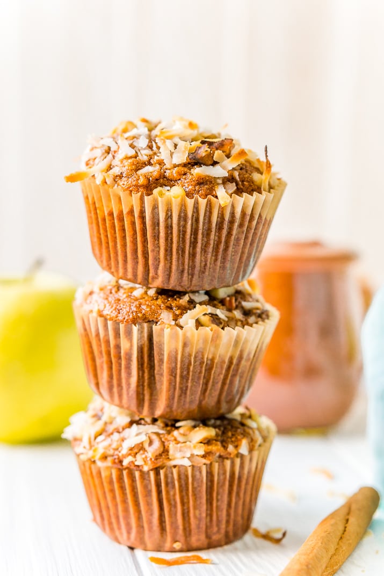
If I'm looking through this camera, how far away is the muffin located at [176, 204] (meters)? ~0.353 meters
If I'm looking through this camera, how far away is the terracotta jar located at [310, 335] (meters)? ~0.500 meters
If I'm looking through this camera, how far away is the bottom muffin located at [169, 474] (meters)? ~0.370 meters
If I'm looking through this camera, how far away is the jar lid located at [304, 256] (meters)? ~0.500 meters
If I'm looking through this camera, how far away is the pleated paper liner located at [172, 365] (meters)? ~0.365 meters
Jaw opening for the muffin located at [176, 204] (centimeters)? ~6.9 centimeters
